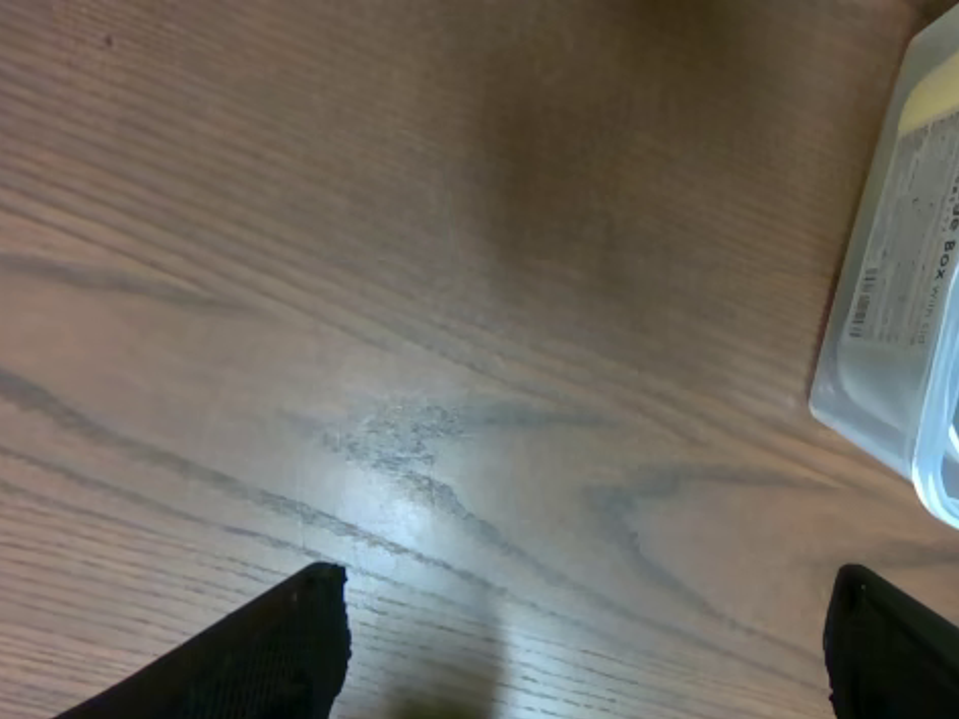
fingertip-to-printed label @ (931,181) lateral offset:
Right 112 millimetres.
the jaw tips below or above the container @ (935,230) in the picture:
Below.
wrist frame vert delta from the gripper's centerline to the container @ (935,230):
Up 23 millimetres.
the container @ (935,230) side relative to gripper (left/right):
Right.
